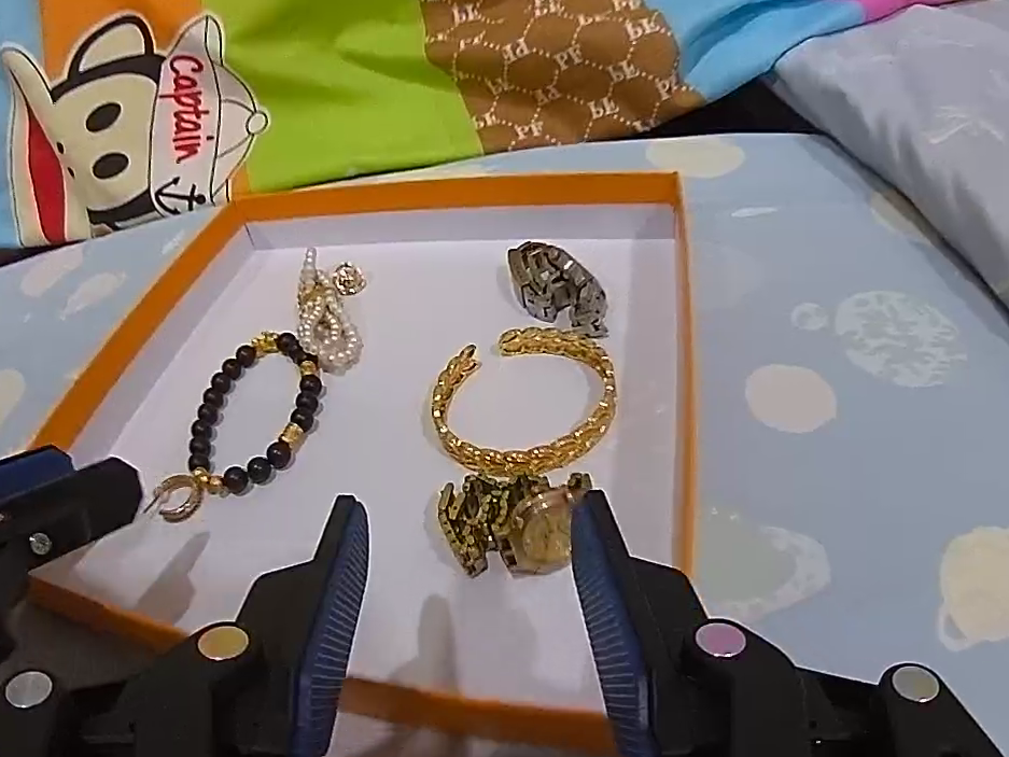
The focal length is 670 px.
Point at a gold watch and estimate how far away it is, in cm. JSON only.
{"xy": [520, 528], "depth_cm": 16.1}
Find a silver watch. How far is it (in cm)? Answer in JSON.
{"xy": [558, 285], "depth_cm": 23.8}
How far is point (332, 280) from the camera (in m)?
0.27
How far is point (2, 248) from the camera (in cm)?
42.9
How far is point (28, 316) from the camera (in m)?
0.32
